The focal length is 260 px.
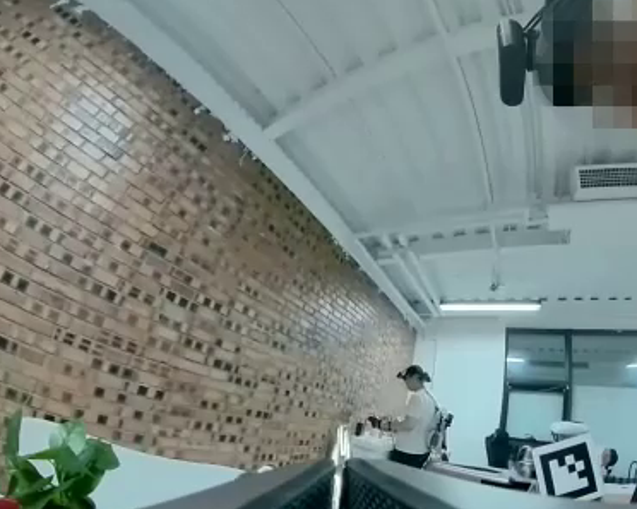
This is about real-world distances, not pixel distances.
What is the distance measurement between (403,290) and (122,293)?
402.6 cm

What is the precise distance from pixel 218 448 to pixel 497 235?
336.4cm

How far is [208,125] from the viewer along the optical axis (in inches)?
69.89

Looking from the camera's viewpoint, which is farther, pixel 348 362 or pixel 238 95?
pixel 348 362

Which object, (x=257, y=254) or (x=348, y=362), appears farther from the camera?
(x=348, y=362)

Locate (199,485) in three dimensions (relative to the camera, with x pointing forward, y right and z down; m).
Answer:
(0.882, -0.624, 1.062)

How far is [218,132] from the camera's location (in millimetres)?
1836

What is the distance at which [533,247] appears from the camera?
7.568 feet

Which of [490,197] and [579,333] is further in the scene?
[579,333]

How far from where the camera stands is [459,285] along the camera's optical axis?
374.3 cm

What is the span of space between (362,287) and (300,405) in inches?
62.82

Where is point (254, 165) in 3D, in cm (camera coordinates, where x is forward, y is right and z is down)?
(205.9, -49.7, -70.1)

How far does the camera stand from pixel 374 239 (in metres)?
3.442

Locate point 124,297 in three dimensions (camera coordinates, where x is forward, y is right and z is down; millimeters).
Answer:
(1179, -997, 166)

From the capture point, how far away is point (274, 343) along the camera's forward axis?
1878mm

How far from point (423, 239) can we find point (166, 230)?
2827 mm

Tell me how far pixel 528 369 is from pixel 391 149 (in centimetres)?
397.8

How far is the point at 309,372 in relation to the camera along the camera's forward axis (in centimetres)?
210.7

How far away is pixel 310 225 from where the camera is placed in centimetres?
247.5

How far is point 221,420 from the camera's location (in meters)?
1.402

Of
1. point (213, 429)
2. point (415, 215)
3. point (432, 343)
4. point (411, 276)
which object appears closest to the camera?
point (213, 429)

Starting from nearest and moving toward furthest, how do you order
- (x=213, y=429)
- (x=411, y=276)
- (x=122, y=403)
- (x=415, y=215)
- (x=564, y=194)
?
(x=122, y=403)
(x=213, y=429)
(x=564, y=194)
(x=415, y=215)
(x=411, y=276)

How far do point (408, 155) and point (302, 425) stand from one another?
2.585 meters
